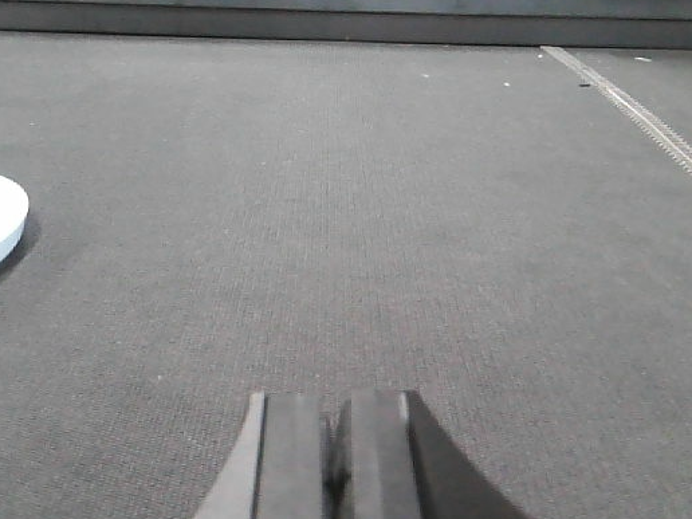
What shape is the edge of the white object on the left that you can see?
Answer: Curved
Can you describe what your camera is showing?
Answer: I see a mostly bare, dark grey ribbed surface with part of a white rounded object at the left edge, a pale strip at the upper right, and my gripper at the bottom.
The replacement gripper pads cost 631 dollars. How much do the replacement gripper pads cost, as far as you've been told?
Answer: 631 dollars
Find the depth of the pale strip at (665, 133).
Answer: 64.5 centimeters
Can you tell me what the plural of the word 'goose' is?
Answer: Geese
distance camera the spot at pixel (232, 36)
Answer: 100.6 centimeters
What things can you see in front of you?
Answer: A grey textured surface, a white rounded object, a pale strip, a dark bar along the top, and gripper fingers
